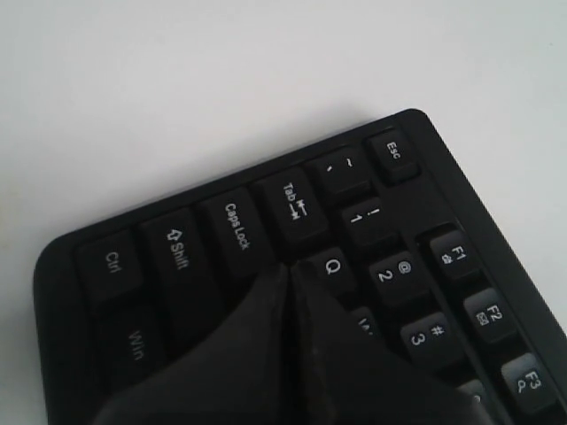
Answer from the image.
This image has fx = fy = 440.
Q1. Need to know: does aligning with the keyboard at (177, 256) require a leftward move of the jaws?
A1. yes

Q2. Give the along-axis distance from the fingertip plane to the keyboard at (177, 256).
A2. 15 mm forward.

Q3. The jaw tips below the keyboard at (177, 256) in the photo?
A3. Yes.

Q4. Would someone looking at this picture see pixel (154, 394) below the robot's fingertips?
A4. Yes.

